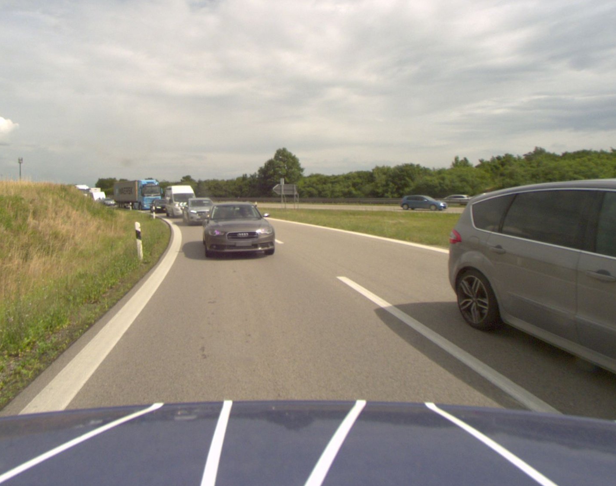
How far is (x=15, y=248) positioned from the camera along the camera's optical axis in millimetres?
9974

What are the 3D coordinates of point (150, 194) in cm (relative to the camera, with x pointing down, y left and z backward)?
(-608, 2002, -4626)

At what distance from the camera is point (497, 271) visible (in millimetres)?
4443

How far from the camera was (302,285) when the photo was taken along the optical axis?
7.64 meters

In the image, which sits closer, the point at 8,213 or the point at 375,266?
the point at 375,266

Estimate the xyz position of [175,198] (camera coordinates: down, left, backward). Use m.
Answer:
(-3.67, 11.16, -31.07)

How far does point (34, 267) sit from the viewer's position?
9483mm

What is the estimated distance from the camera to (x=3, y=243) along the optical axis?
32.1 ft

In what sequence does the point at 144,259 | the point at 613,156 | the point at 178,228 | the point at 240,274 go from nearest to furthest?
the point at 240,274 < the point at 144,259 < the point at 178,228 < the point at 613,156

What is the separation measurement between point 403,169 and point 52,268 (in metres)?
67.6

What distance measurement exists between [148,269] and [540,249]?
25.8 feet

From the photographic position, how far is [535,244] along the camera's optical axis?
15.4 ft

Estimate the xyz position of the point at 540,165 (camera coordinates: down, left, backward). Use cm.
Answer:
(-1206, -3337, -6631)

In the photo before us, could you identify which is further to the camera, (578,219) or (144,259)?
(144,259)

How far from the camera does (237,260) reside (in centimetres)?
1064

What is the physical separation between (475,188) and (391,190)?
13411 millimetres

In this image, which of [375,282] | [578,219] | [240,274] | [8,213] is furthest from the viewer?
[8,213]

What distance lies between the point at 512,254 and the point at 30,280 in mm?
9508

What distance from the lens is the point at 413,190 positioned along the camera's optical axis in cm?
6881

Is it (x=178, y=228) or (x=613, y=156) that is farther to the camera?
(x=613, y=156)

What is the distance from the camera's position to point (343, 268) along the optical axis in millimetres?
9462

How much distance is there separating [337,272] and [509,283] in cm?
484

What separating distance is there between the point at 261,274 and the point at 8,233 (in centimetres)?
836
